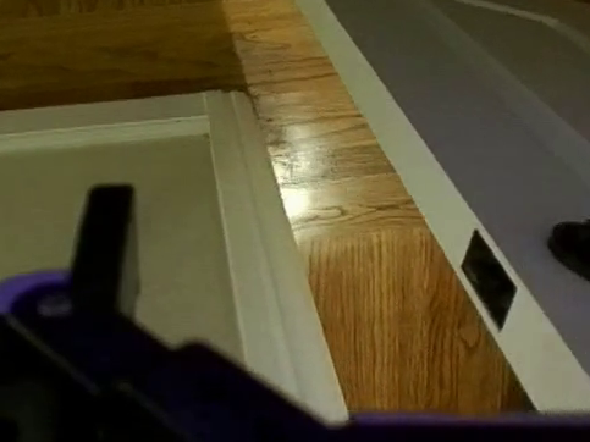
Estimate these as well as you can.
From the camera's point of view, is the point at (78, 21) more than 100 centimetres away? yep
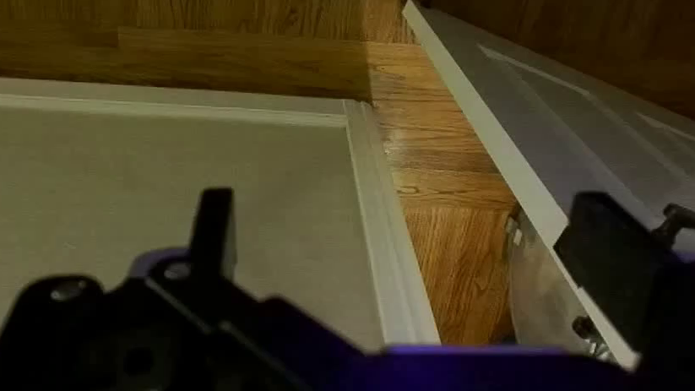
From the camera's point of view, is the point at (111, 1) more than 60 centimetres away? yep
